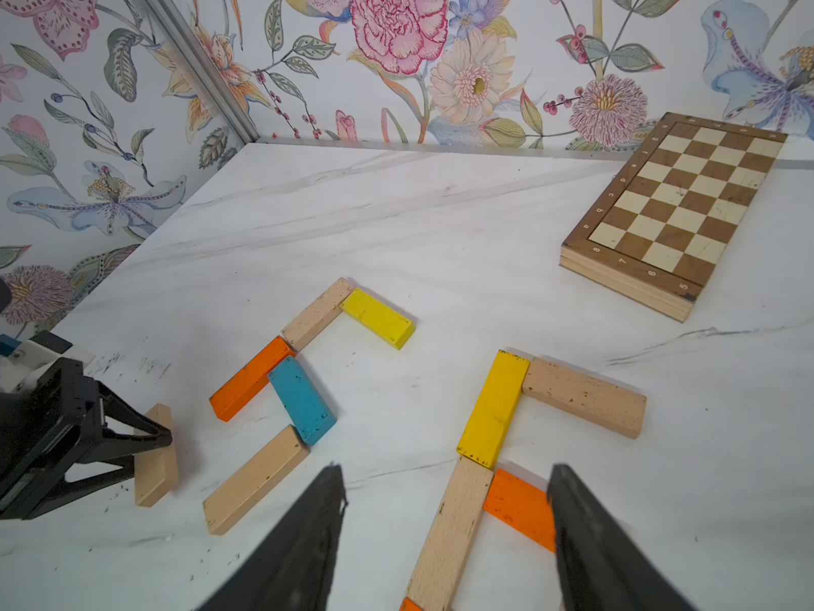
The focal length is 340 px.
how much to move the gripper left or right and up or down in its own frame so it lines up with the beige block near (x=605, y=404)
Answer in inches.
right by 4.9, down by 4.0

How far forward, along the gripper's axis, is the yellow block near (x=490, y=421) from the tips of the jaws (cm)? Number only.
14.3

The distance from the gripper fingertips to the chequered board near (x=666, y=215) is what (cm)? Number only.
34.6

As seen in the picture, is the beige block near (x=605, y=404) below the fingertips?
no

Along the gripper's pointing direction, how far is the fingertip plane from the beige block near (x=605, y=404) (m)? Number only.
0.140

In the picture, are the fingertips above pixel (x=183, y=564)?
yes

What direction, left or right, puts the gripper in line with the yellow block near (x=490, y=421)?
right

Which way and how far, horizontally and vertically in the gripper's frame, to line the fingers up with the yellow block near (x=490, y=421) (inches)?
right by 1.4, down by 4.8

